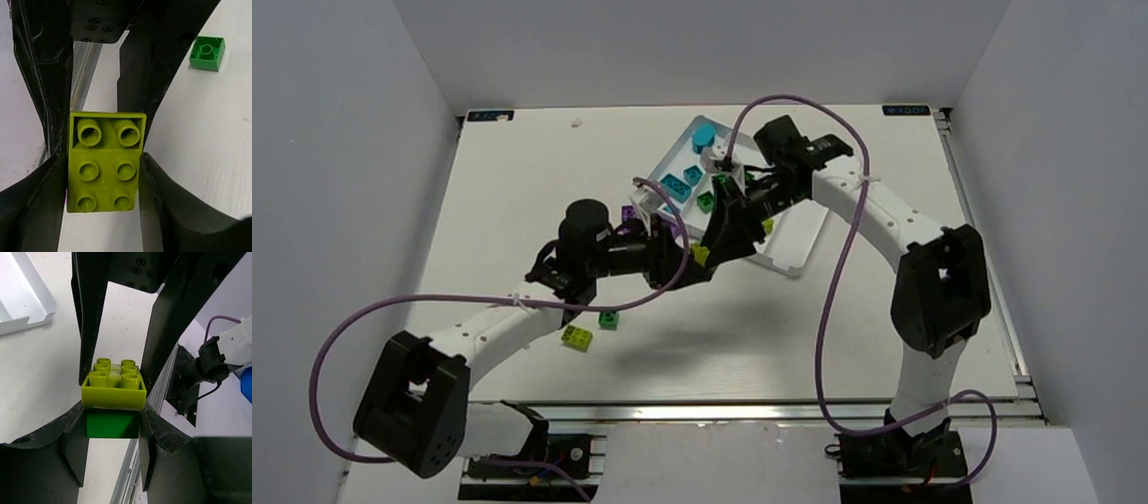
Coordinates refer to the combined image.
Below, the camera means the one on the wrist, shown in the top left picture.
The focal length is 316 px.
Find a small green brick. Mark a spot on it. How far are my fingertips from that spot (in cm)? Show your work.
Where the fingertips would meet: at (103, 160), depth: about 14.9 cm
Small green brick: at (208, 54), depth: about 35.1 cm
Ahead = object depth - fingertip depth = 35.1 - 14.9 = 20.2 cm
Right of the fingertips: about 10.9 cm
Down from the fingertips: about -9.5 cm
Distance = sqrt(ahead^2 + right^2 + down^2) = sqrt(20.2^2 + 10.9^2 + (-9.5)^2) = 24.8 cm
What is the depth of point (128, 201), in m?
0.140
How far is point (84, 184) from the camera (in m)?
0.135
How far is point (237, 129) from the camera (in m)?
0.328
